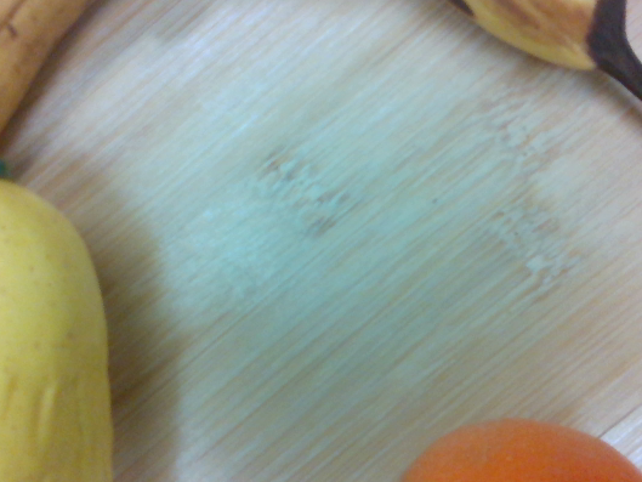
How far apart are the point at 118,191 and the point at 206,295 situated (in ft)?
0.141

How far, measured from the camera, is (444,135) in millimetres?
229

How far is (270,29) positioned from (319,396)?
0.116 meters

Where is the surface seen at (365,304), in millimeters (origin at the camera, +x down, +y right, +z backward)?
(20, 14, -231)

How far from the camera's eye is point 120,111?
0.761 ft

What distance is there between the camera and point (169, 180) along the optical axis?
9.14 inches

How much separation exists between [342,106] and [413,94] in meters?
0.022

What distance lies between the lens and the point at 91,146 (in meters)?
0.232

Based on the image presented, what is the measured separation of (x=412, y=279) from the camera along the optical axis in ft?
0.754

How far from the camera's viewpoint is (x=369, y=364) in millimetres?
231

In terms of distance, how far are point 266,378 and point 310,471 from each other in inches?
1.27

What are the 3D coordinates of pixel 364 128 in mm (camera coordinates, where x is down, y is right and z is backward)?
(-35, 14, -230)

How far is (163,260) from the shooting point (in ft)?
0.764

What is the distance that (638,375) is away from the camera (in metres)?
0.228
